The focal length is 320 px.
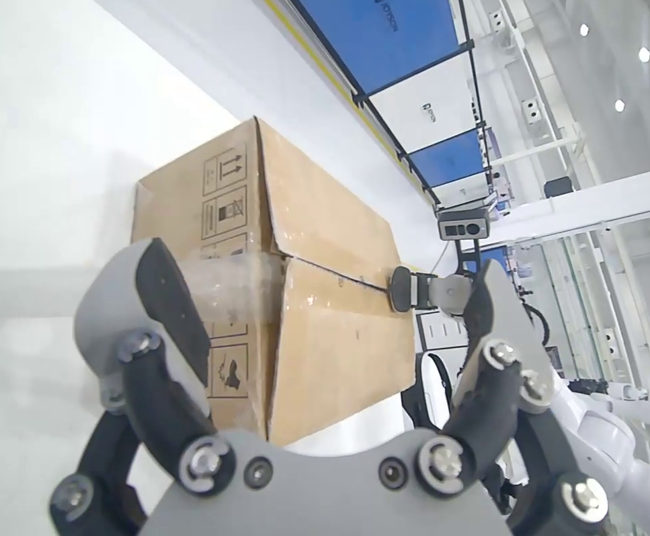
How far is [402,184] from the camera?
3795mm

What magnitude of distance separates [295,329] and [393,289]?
20.3 centimetres

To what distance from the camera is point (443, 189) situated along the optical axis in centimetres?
463.9

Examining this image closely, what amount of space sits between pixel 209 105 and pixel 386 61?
2.681 m

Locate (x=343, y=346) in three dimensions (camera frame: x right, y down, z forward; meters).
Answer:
(0.017, 0.070, 0.291)

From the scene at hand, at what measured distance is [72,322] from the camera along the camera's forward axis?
258mm

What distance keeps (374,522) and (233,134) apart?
265 millimetres

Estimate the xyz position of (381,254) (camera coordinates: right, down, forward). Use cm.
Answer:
(7.4, -1.8, 41.7)

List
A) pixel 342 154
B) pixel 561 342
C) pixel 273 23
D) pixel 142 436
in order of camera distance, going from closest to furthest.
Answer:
pixel 142 436
pixel 273 23
pixel 342 154
pixel 561 342

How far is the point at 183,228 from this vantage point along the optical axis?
0.268 meters

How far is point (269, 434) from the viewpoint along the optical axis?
0.659 feet

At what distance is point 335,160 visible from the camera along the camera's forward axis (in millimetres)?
2358

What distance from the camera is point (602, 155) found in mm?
4724

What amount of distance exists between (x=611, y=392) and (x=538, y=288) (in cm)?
459.7

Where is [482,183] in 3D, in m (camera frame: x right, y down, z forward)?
(2.260, -1.210, 4.513)

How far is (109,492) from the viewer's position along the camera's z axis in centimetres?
7.2

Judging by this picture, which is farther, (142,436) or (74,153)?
(74,153)

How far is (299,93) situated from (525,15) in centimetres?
547.0

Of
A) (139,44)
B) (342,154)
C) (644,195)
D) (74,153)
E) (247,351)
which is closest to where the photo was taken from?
(247,351)

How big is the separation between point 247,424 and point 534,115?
20.673ft

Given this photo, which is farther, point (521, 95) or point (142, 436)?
point (521, 95)

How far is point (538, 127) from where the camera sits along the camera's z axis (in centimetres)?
491.6
